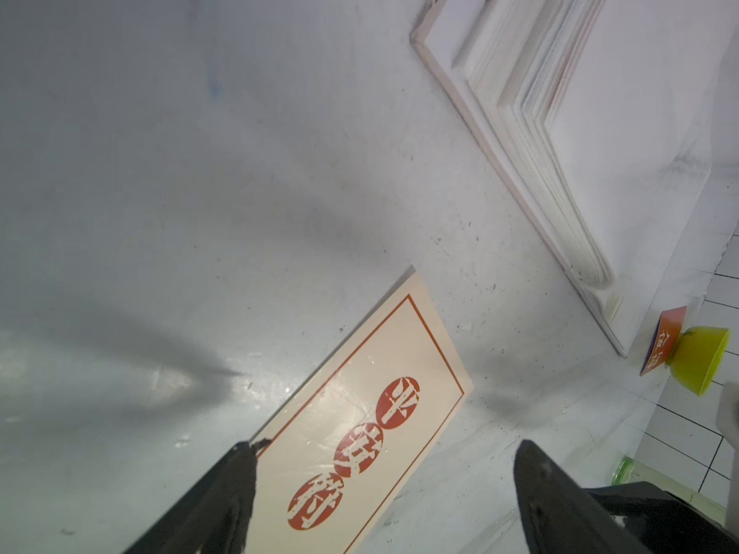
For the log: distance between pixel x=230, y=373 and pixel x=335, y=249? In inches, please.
Estimated: 2.2 inches.

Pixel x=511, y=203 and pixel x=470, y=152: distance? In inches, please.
Looks like 1.8 inches.

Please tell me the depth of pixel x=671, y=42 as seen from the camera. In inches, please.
Roughly 7.1 inches from the viewpoint.

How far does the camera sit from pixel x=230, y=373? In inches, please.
That's 4.3 inches.

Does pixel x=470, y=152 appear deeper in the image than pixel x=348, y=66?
yes

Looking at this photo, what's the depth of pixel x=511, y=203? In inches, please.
It's about 6.8 inches away.

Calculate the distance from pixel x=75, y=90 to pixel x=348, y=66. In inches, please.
I get 2.9 inches.

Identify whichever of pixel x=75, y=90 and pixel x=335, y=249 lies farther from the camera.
Pixel x=335, y=249 is deeper.

